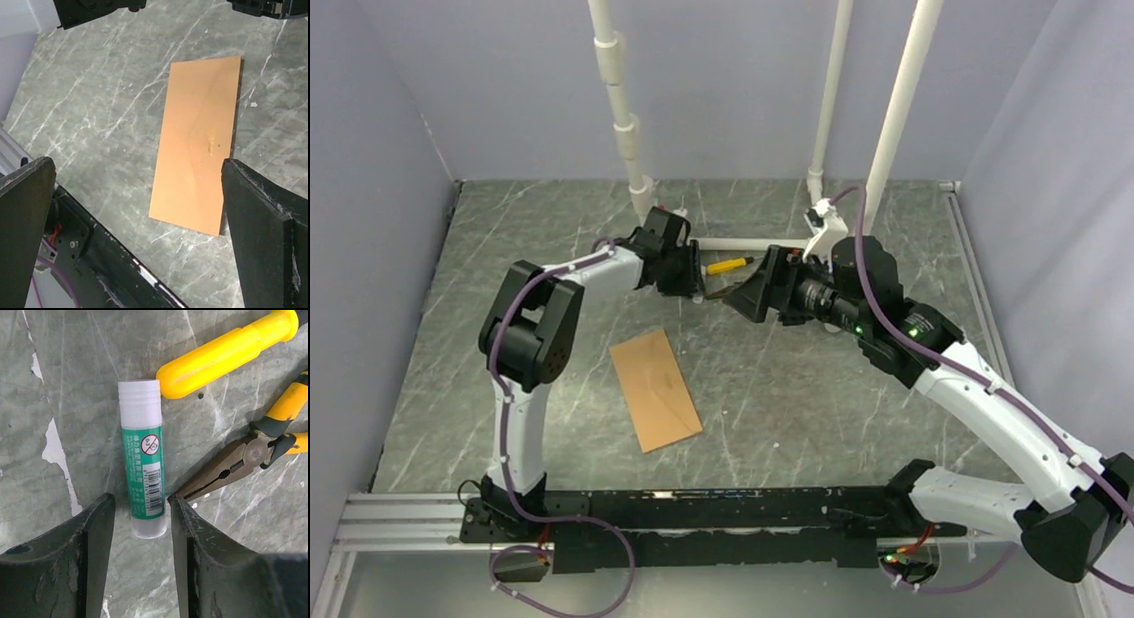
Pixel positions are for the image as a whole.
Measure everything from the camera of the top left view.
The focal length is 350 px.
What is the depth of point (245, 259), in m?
0.11
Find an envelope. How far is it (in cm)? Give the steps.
Location: (197, 143)
Opposite edges: (184, 228), (206, 60)
Apparent span = √((206 − 184)² + (228 − 60)²) = 169 px
True span ≈ 22.0 cm
Distance from the camera = focal length × true span / apparent span = 350 × 22.0 / 169 = 45.6 cm
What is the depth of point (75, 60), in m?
0.65
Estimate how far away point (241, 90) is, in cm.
43.0
